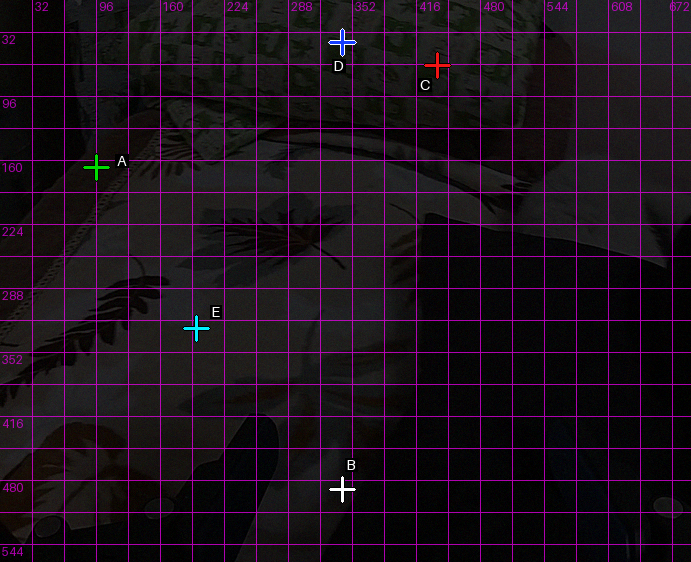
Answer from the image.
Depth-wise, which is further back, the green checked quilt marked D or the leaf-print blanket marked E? The green checked quilt.
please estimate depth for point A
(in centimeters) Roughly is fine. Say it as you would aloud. Forty-four centimetres.
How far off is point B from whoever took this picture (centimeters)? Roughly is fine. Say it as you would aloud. Twenty-one centimetres.
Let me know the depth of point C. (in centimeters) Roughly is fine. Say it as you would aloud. Thirty-seven centimetres.
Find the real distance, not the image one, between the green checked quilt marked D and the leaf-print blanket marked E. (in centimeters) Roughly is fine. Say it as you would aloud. Thirty centimetres.
